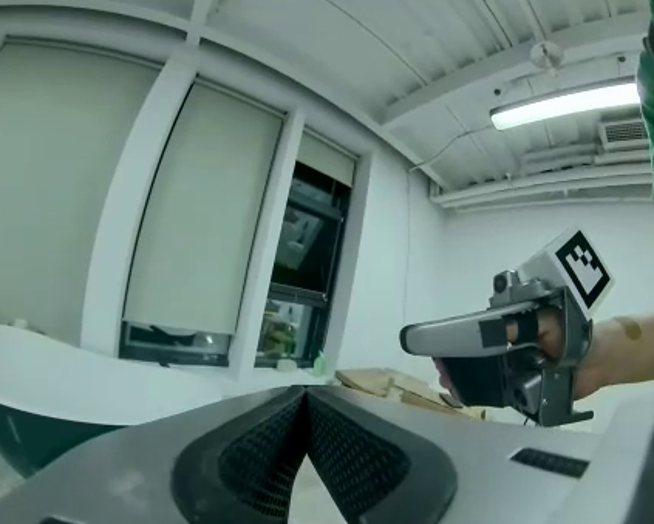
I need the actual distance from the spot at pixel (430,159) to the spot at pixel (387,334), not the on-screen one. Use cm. They're about 184.3 cm apart.
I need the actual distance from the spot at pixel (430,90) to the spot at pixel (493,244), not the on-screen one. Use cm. They're about 177.2 cm apart.
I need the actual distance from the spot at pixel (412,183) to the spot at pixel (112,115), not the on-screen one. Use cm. They're about 274.7 cm apart.
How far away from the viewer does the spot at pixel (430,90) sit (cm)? Roughly 152.3 cm.
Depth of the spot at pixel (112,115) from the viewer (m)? The depth is 1.031 m.
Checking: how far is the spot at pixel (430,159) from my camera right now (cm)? Its depth is about 229.8 cm.
